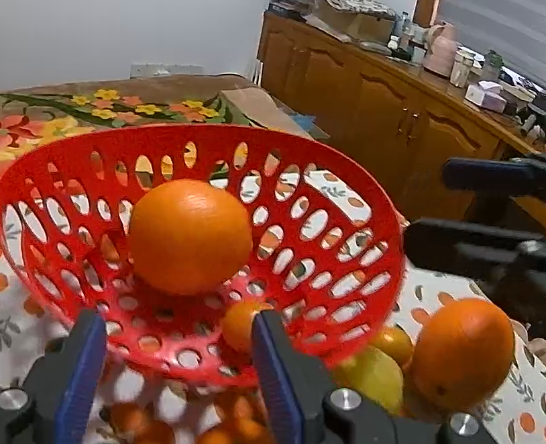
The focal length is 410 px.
Point to the red perforated basket. Answer: (319,305)
Find a floral blanket and give the pixel. Answer: (51,124)
Do you see a wooden cabinet anywhere? Answer yes or no. Answer: yes
